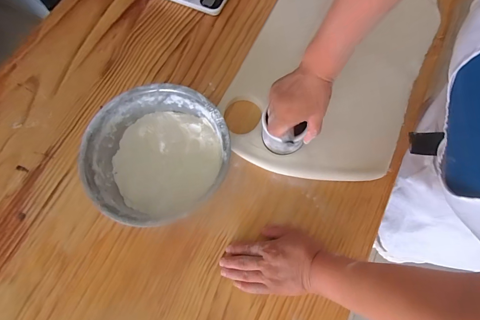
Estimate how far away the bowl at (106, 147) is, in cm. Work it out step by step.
Edge pixels: (78, 152), (231, 152)
Actual size ≈ 25.3 cm
Apparent size = 231 - 78 = 153 px
Focal length ≈ 280 px
Depth = focal length × actual size / apparent size = 280 × 25.3 / 153 = 46.3 cm
